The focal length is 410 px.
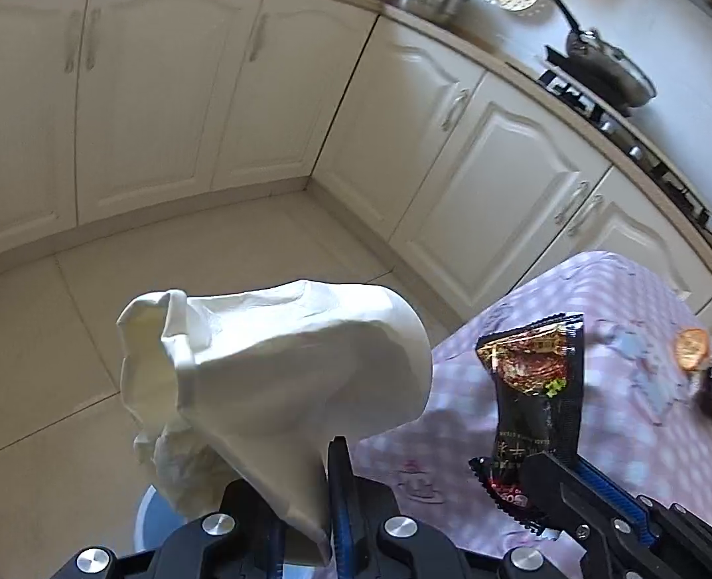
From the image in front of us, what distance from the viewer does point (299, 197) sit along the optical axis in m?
1.524

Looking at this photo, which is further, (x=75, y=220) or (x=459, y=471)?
(x=75, y=220)

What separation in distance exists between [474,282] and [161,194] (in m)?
0.955

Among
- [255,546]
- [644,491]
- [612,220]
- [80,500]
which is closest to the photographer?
[255,546]

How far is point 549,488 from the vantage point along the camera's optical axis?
0.123 meters

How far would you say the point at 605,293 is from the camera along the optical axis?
0.952ft

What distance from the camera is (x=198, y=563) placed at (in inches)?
2.22

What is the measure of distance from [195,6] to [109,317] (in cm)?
77.2

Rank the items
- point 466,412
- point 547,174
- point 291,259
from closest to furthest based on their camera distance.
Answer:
point 466,412
point 547,174
point 291,259

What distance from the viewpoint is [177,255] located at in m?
1.089

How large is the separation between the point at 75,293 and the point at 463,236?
3.552 feet

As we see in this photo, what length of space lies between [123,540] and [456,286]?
1.118 m

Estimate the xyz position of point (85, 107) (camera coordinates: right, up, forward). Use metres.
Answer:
(-0.576, 0.431, 0.703)

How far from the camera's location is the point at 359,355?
104 millimetres

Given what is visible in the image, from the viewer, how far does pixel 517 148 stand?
99.7 cm

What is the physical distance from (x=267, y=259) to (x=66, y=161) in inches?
25.83

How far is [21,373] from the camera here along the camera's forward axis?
661 mm

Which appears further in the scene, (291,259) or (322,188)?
(322,188)

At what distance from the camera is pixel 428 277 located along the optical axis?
1322mm

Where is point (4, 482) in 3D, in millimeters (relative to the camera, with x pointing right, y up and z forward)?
(-668, -348, 500)

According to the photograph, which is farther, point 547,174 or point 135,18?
point 547,174

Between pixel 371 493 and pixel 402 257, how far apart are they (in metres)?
1.302

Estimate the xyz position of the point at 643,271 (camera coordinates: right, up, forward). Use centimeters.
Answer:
(35.1, 3.5, 41.1)
